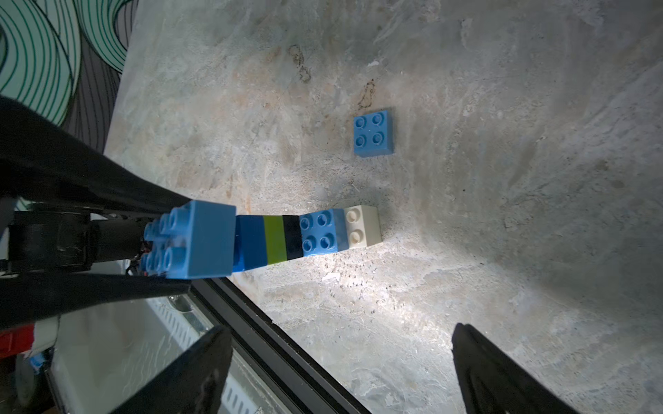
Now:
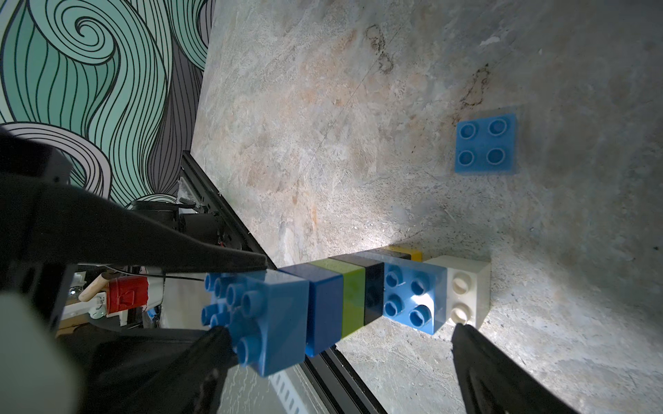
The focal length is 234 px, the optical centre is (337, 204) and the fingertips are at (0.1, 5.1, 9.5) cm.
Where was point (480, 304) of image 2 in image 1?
[370, 234]
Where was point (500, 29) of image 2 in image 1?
[379, 56]
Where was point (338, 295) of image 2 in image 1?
[260, 229]
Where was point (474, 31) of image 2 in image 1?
[364, 56]
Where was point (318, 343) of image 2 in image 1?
[246, 267]
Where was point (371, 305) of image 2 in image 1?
[293, 250]
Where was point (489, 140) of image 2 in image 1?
[372, 128]
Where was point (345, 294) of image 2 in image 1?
[266, 230]
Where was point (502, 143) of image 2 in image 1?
[380, 130]
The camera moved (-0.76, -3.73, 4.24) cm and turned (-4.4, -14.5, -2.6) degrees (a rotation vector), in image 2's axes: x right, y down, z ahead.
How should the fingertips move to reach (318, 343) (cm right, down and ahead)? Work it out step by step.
In image 1: (246, 267)
Lens distortion: small
With the camera's turn undone = (246, 267) rotated by (4.4, 14.5, 2.6) degrees = (308, 242)
Parallax in y = 242 - 343 = -101 px
Pixels from centre = 242 - 204 = 38 px
Depth = (focal length · move down - pixels from centre · move ahead) / parallax = (234 · (-3.73) - 38 · 4.24) / (-101) = (-872.82 - 161.12) / (-101) = -1033.94 / (-101) = 10.2 cm
Right of the camera ≈ -0.8 cm
Down from the camera ≈ 5.7 cm
From the fingertips = (right, down, depth) - fingertips = (-0.8, 5.7, 10.2) - (0.1, 5.1, 9.5) = (-0.9, 0.6, 0.7) cm
Between the fingers? yes
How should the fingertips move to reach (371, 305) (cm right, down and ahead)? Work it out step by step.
In image 1: (293, 250)
Lens distortion: small
With the camera's turn undone = (293, 250) rotated by (4.4, 14.5, 2.6) degrees = (351, 230)
Parallax in y = 230 - 305 = -75 px
Pixels from centre = 230 - 204 = 26 px
Depth = (focal length · move down - pixels from centre · move ahead) / parallax = (234 · (-3.73) - 26 · 4.24) / (-75) = (-872.82 - 110.24) / (-75) = -983.06 / (-75) = 13.1 cm
Right of the camera ≈ 1.9 cm
Down from the camera ≈ 5.3 cm
From the fingertips = (right, down, depth) - fingertips = (1.9, 5.3, 13.1) - (0.1, 5.1, 9.5) = (1.8, 0.2, 3.6) cm
Between the fingers? no
